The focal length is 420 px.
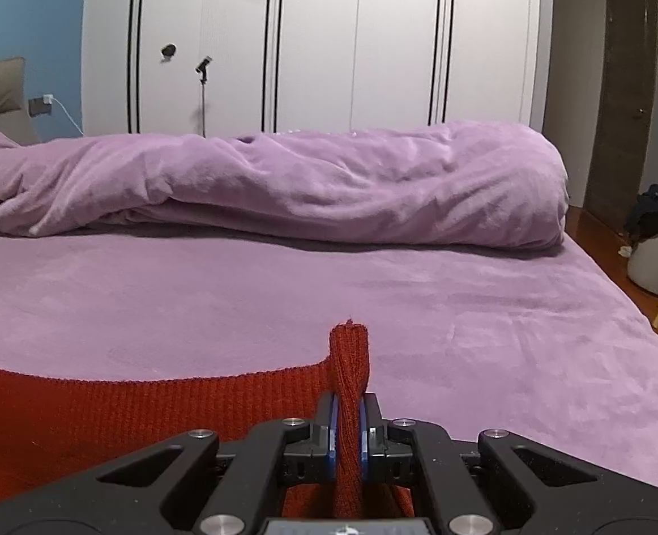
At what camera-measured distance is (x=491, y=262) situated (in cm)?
61.9

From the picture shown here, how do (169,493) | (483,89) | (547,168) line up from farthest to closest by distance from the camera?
(483,89) > (547,168) > (169,493)

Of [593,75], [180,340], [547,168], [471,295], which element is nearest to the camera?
[180,340]

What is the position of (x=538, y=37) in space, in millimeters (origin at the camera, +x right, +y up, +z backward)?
(926, 1069, -1535)

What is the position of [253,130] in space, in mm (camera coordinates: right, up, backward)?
(-372, 678, -1988)

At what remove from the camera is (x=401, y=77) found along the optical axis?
1.773 m

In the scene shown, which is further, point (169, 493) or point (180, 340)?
point (180, 340)

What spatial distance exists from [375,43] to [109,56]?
1452mm

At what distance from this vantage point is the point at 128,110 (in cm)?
202.8

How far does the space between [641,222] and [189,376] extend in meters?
2.050

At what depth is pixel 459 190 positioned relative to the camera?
0.645 meters

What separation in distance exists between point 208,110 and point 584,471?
218.9cm

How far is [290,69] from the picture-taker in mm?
1846

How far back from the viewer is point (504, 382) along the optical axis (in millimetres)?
350

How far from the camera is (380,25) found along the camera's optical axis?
1.689 metres

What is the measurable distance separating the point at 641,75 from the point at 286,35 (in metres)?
2.358

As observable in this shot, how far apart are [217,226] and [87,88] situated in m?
2.025

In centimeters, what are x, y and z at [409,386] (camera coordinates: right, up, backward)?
(7.0, -10.3, -35.4)

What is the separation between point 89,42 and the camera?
6.209 feet

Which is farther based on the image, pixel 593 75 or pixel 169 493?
pixel 593 75

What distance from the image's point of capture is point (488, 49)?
1615 millimetres

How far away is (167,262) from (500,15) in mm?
1771

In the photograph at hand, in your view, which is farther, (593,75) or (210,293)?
(593,75)
